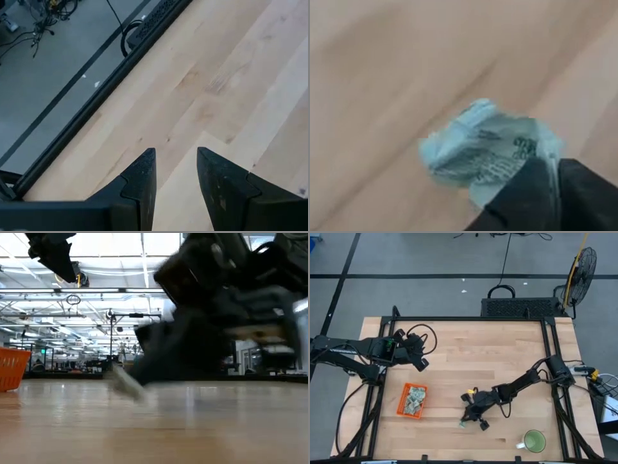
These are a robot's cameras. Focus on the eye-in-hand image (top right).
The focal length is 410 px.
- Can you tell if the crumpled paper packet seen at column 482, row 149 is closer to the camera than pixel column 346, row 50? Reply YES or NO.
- YES
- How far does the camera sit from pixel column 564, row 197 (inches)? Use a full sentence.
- Pixel column 564, row 197 appears at a camera distance of 3.6 inches.
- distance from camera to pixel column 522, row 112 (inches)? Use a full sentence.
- Pixel column 522, row 112 appears at a camera distance of 5.7 inches.
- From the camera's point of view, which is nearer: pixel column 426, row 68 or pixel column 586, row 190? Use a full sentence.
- In the comparison between pixel column 426, row 68 and pixel column 586, row 190, the closer to the camera is pixel column 586, row 190.
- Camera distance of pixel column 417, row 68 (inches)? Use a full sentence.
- Pixel column 417, row 68 appears at a camera distance of 6.4 inches.
